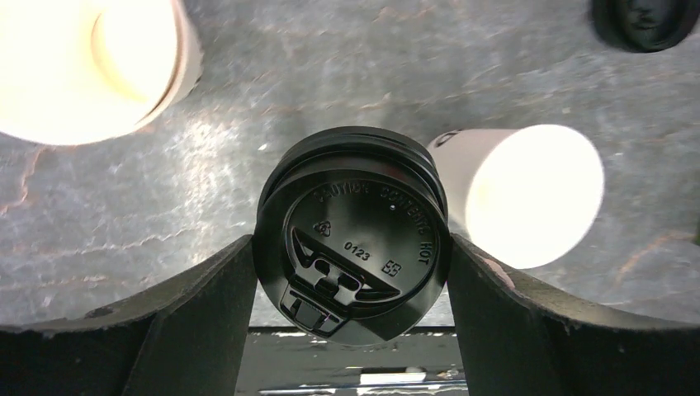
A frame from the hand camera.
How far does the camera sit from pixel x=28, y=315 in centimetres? 27.6
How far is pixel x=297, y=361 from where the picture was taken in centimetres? 33.4
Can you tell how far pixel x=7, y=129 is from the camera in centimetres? 13.2
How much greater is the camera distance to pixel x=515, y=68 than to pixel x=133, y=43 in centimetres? 7.6
